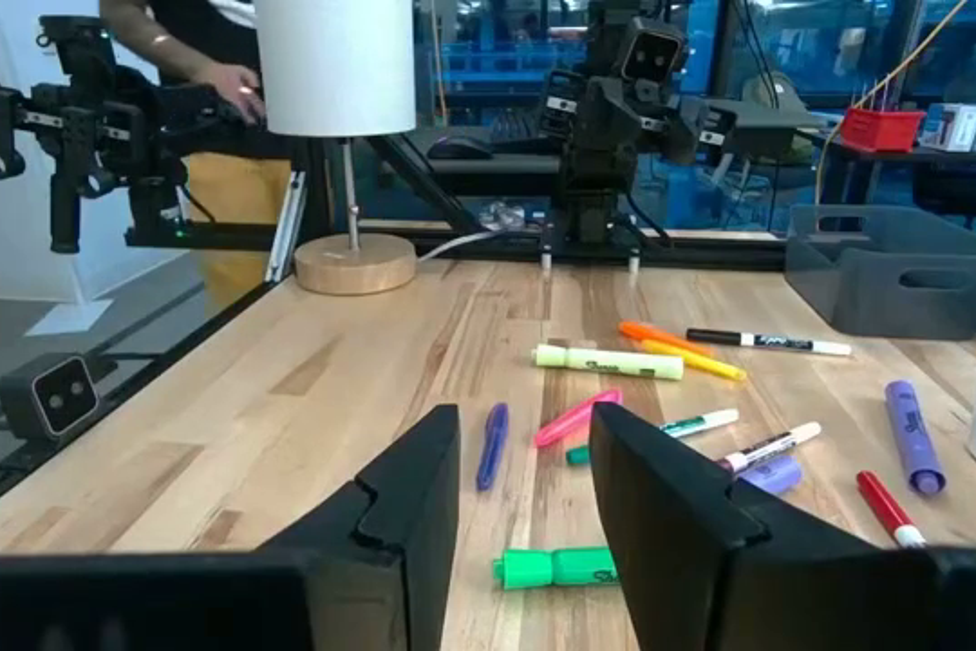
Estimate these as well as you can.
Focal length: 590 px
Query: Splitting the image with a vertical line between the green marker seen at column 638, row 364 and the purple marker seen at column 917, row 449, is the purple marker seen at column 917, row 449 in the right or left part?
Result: Right.
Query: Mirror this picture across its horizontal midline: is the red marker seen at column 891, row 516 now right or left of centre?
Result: Right.
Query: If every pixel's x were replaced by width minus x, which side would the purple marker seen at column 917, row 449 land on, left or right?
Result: Left.
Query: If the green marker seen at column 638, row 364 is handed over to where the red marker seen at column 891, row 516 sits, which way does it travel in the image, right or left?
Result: Right.
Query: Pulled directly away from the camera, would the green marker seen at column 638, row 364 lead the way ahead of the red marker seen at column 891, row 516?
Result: Yes.
